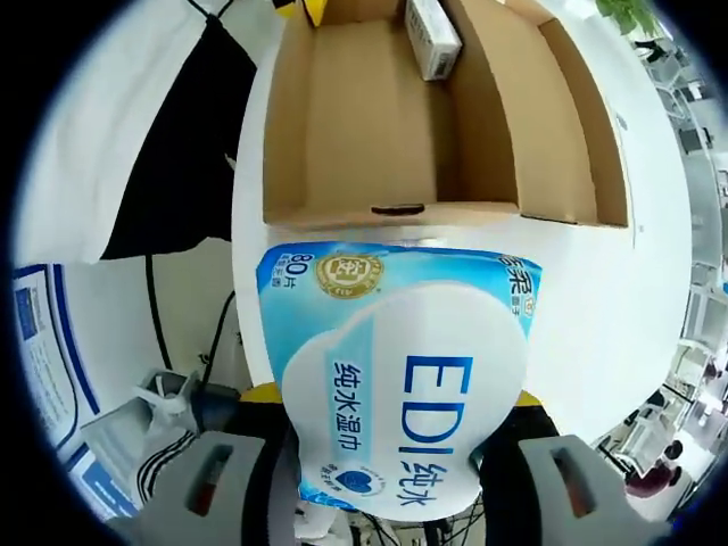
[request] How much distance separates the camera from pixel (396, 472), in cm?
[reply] 6.3
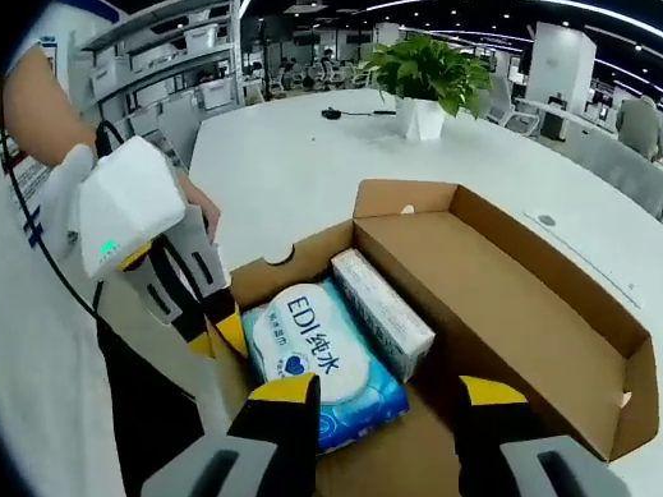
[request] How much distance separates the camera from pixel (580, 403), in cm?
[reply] 9.8
